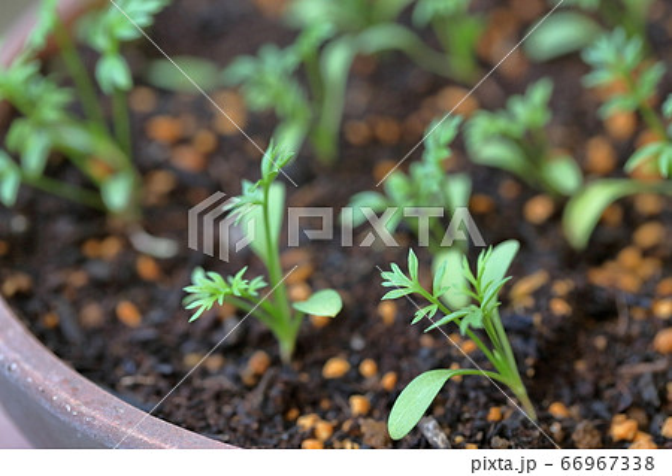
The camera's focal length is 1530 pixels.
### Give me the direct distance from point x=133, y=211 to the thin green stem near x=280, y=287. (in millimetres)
68 mm

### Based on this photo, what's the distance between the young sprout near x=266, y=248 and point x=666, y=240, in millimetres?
96 mm

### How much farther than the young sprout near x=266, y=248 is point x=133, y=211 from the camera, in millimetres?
60 mm

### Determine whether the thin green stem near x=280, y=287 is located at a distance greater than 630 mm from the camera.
no

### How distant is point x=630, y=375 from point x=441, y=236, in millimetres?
52 mm

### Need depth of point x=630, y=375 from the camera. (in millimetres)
305 mm

